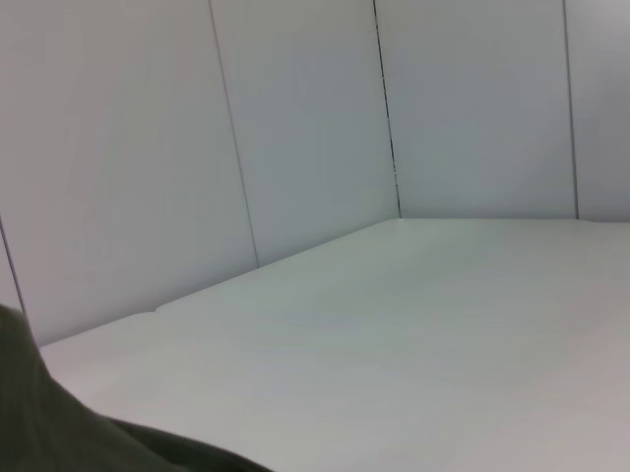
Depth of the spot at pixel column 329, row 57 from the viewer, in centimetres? It's roughly 115.4 cm from the lens.
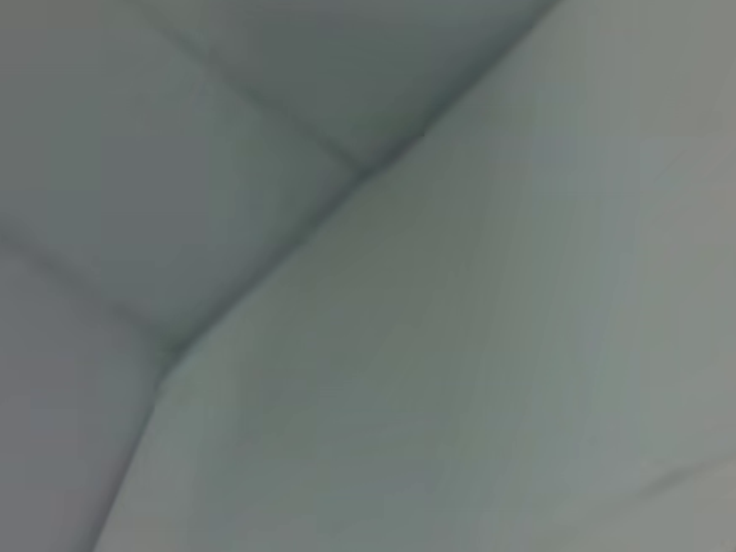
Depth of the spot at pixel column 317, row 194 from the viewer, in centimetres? It's roughly 105.4 cm from the lens.
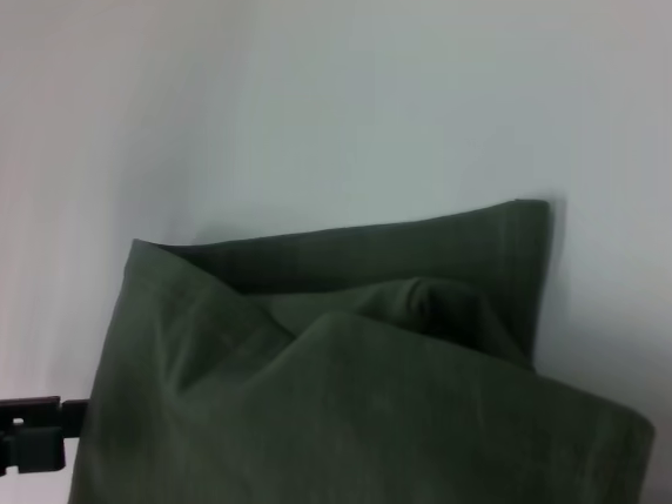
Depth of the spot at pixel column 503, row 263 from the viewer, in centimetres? It's roughly 23.3 cm from the lens.
